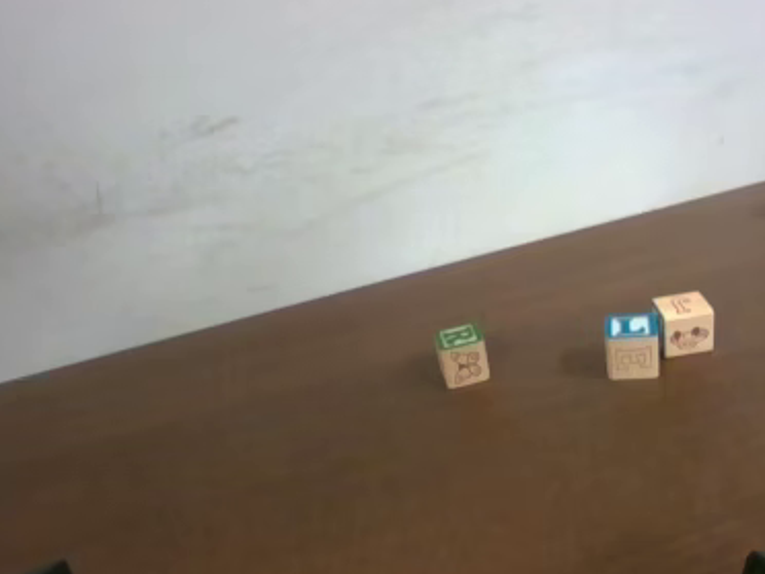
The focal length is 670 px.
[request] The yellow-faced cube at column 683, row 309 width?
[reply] Around 1.3 inches
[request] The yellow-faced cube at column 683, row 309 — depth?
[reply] Around 16.5 inches
